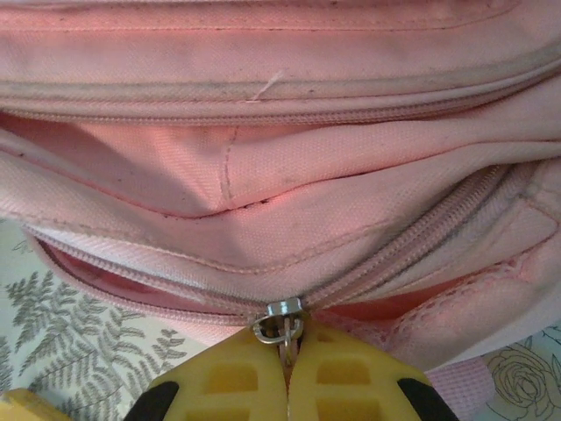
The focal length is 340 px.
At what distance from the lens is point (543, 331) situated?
0.412 ft

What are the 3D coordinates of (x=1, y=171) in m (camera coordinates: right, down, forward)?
(-0.063, -0.009, 0.075)

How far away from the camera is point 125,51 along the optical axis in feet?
0.265

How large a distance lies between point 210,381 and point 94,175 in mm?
58

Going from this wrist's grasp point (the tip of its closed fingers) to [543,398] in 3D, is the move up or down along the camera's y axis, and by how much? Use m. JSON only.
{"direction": "down", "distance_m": 0.031}

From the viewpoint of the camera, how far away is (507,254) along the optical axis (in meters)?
0.085

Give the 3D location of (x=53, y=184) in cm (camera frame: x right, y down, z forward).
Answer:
(-5.3, -0.6, 7.8)

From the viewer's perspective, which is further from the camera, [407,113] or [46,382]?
[46,382]

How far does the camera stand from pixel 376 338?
8.8 cm

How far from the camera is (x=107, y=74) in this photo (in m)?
0.080

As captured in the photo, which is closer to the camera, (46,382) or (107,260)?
(107,260)

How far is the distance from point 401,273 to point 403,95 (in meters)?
0.043

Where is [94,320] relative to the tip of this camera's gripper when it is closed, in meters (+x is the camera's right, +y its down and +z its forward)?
(-0.100, 0.022, 0.083)

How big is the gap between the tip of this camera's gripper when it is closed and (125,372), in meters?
0.112

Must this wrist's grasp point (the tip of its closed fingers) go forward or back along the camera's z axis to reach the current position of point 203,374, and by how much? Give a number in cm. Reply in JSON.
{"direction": "back", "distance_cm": 2.8}

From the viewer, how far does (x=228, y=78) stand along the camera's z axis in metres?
0.079

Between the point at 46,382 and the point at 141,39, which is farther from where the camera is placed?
the point at 46,382

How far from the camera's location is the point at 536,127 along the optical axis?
0.263 feet

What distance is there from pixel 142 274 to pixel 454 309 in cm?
7.8

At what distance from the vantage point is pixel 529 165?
0.277 ft

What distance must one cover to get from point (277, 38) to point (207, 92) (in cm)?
2.1

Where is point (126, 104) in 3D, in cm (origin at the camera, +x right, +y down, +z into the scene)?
(-3.8, -2.5, 8.2)

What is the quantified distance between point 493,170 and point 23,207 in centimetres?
11.0

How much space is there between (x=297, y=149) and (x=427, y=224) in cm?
3.5

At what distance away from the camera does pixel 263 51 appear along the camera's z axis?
8.0 centimetres
